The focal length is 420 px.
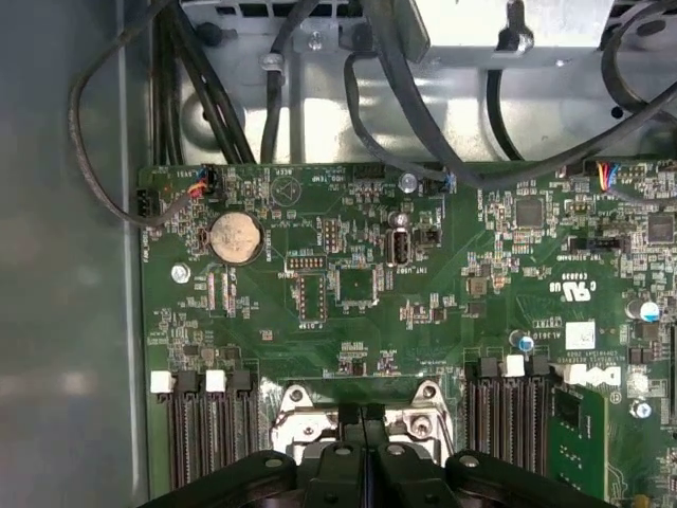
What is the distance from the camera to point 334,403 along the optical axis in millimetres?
175

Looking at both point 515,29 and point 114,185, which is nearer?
point 515,29

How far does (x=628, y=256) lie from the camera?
0.179 m

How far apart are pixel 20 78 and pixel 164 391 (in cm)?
10.9

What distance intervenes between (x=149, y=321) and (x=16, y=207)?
3.03 inches

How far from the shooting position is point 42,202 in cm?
11.6

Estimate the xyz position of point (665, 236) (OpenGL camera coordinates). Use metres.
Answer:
(0.142, 0.010, -0.179)

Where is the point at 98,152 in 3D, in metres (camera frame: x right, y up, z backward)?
(-0.083, 0.037, -0.145)

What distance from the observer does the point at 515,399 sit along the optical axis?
175 mm

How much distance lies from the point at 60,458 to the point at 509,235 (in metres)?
0.177

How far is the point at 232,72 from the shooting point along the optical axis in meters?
0.187

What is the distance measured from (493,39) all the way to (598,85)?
131 mm

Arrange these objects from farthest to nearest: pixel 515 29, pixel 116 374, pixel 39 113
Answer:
1. pixel 116 374
2. pixel 39 113
3. pixel 515 29

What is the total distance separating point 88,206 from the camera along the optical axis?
13.9 centimetres

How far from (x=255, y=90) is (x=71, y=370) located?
0.133 metres

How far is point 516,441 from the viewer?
0.176 metres

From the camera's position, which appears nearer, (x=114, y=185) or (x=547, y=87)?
(x=114, y=185)

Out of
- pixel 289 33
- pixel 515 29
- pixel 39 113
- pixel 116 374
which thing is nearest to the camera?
pixel 515 29

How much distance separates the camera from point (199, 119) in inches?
7.29

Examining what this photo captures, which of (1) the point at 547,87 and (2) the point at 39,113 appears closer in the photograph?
(2) the point at 39,113

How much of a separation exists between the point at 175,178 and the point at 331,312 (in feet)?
0.278

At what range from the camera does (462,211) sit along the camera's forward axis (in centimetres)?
17.6

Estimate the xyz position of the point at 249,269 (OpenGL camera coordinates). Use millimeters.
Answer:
(-36, -4, -173)
